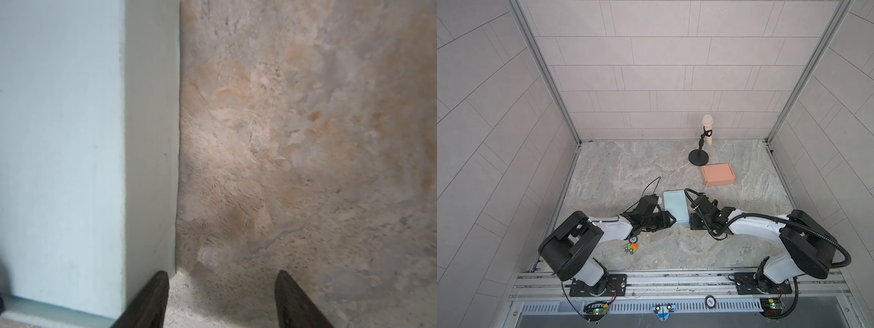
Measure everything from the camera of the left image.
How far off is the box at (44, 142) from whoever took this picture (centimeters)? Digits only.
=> 7.9
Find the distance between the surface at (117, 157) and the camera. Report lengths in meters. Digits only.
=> 0.072
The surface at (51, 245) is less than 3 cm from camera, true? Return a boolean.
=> false
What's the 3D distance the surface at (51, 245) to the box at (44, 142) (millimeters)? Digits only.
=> 42
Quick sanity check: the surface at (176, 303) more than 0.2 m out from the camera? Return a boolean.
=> false
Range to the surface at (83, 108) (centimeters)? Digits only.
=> 7.5
